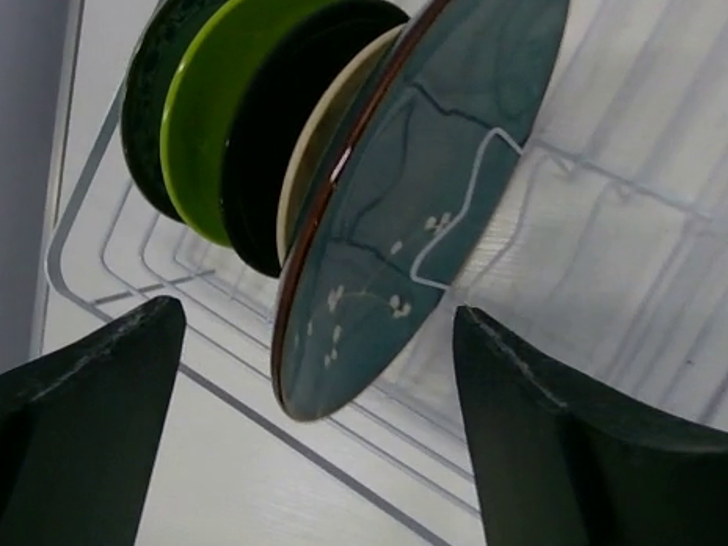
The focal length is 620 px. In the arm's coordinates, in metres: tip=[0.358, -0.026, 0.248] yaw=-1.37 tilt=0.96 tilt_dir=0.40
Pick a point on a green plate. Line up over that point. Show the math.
Green plate: pixel (237, 85)
Going straight down, the gripper lands at: (425, 296)
Offset right in the picture ~ -0.073 m
Offset up in the picture ~ 0.096 m
Picture right, in the arm's axes = (cos(yaw), sin(yaw)) = (cos(-1.37), sin(-1.37)) = (0.199, -0.980)
Picture up, in the arm's axes = (-sin(yaw), cos(yaw)) = (0.980, 0.199)
Move = offset right * picture right + offset up * picture up = -0.073 * (0.199, -0.980) + 0.096 * (0.980, 0.199) = (0.080, 0.091) m
New position = tip + move = (0.358, -0.026) + (0.080, 0.091) = (0.438, 0.065) m
Length of the move = sqrt(0.080**2 + 0.091**2) = 0.121 m
Lined up before the move (within 0.02 m)? 0.121 >= 0.02, so no
